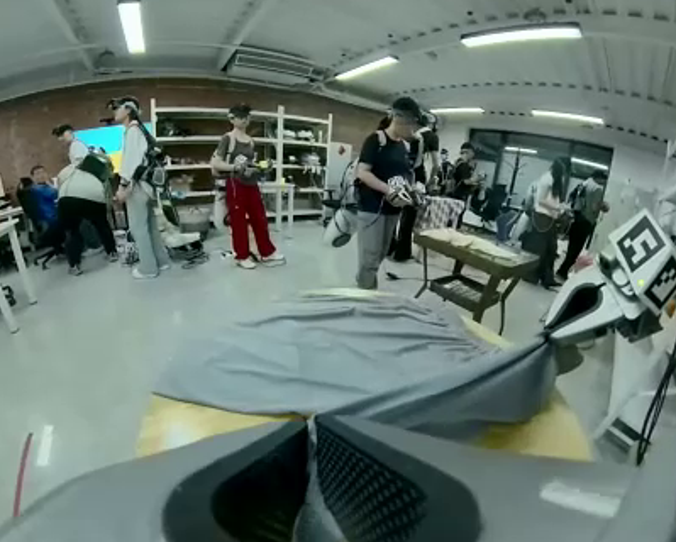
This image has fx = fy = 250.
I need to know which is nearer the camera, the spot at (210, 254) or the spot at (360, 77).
The spot at (210, 254)
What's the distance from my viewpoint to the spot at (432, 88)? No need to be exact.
15 feet
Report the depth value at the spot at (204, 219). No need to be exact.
10 feet
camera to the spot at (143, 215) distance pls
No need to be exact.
6 feet
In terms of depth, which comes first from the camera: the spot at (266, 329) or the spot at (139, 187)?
The spot at (266, 329)
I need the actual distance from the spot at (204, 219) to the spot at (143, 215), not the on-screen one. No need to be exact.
4 feet
